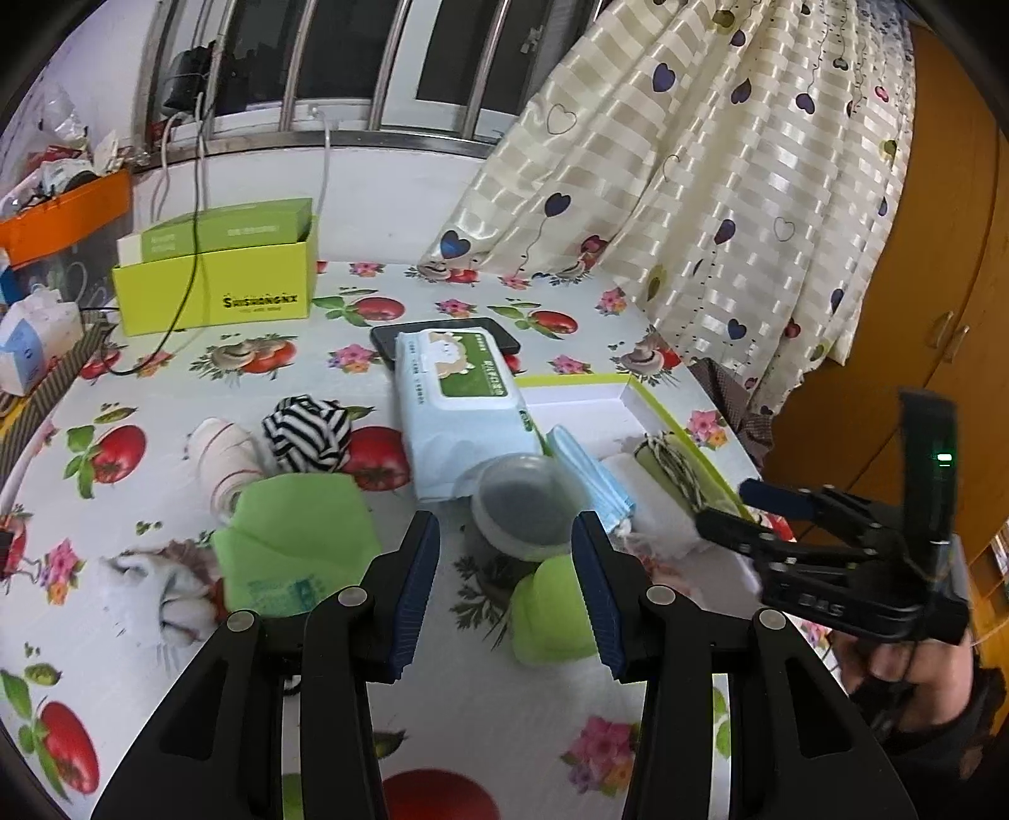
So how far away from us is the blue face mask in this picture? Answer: 25.9 centimeters
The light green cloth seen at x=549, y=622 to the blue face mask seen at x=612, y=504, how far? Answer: 11.7 centimeters
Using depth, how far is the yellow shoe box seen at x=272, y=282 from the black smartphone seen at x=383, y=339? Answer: 15.5 centimeters
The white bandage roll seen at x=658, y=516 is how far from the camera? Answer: 26.6 centimeters
